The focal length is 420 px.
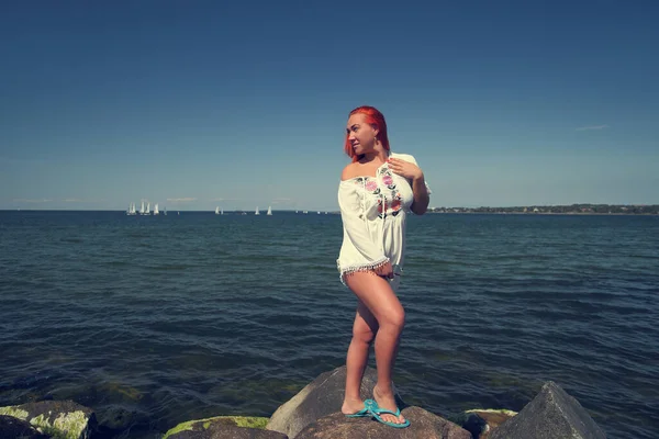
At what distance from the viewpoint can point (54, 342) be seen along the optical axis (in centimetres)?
1119

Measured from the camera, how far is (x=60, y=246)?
40500mm

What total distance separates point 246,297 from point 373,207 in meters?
14.4

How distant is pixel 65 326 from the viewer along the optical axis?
41.8ft

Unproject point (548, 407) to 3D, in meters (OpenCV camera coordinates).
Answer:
(2.50, 2.15, 4.75)

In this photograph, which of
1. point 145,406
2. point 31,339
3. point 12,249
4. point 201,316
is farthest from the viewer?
point 12,249

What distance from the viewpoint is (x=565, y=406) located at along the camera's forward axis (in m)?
4.82

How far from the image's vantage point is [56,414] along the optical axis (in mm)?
6242

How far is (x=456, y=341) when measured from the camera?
11.6 metres

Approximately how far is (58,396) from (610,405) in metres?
10.7

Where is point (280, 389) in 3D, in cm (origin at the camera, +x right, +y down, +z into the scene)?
(-102, 353, 865)

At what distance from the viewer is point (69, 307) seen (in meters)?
15.2

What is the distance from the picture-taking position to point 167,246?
142ft

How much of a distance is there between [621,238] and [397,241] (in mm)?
67815

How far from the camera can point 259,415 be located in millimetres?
7602

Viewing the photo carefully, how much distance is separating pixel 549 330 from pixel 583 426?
8.97 meters

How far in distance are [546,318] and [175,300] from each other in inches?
548

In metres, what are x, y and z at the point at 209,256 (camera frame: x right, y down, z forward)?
(-9.81, 3.00, 33.94)

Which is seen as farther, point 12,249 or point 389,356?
point 12,249

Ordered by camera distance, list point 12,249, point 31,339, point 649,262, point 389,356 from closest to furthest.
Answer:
1. point 389,356
2. point 31,339
3. point 649,262
4. point 12,249

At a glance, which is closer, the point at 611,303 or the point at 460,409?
the point at 460,409

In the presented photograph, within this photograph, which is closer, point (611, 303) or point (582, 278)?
point (611, 303)

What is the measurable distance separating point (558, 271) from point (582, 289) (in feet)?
19.9
